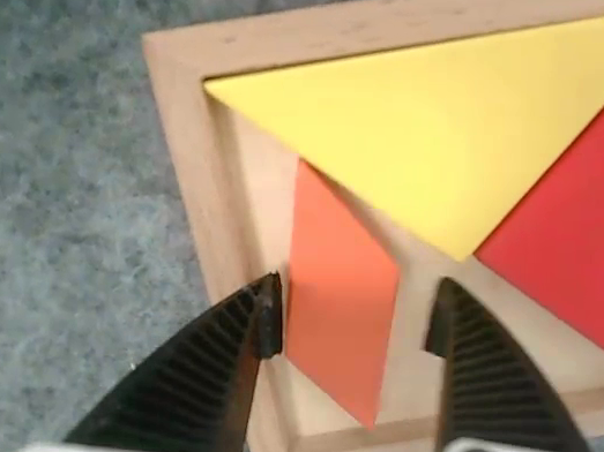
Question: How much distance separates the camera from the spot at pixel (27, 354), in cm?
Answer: It's roughly 14.4 cm from the lens.

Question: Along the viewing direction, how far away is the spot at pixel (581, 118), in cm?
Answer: Close to 12.0 cm.

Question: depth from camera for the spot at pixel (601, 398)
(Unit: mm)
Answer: I'd say 154 mm.

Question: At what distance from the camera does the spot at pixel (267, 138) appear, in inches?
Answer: Roughly 4.9 in from the viewpoint.

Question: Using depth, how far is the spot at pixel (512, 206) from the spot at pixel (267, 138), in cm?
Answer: Roughly 6.2 cm in a straight line.

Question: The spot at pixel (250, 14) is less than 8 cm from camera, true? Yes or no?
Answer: no

